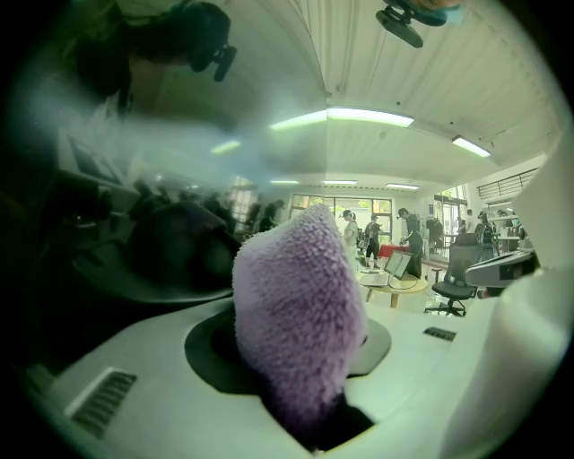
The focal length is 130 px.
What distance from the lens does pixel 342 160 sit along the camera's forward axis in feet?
10.818

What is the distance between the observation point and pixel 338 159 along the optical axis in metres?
3.285

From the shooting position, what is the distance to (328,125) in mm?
2165

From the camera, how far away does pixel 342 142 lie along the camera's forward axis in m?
2.629

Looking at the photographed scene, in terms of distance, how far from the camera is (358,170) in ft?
12.151
